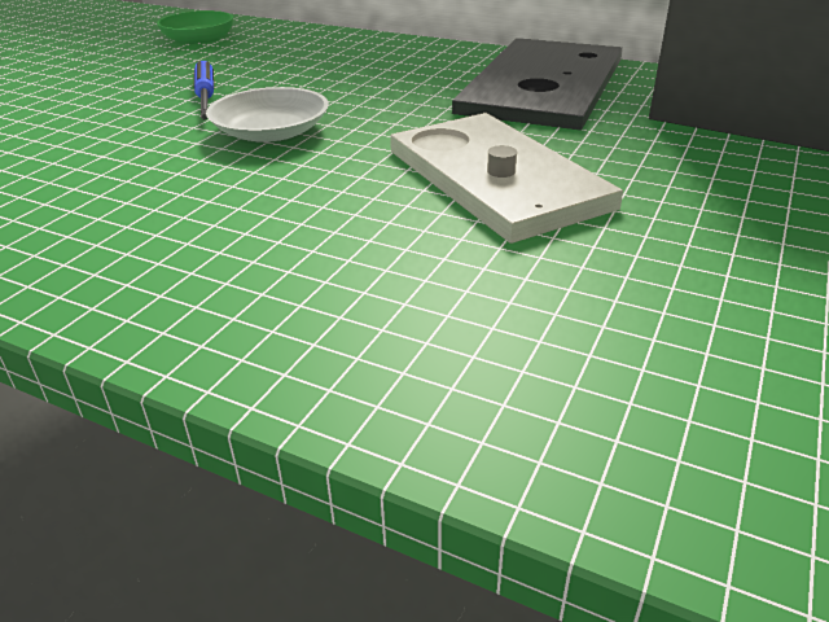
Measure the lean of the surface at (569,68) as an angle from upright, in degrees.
~89°
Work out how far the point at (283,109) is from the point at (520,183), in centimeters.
~21.0 cm
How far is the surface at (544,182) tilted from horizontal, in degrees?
~0°
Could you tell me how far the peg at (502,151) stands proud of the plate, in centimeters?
~1.2 cm
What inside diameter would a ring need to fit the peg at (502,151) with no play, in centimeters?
~1.7 cm
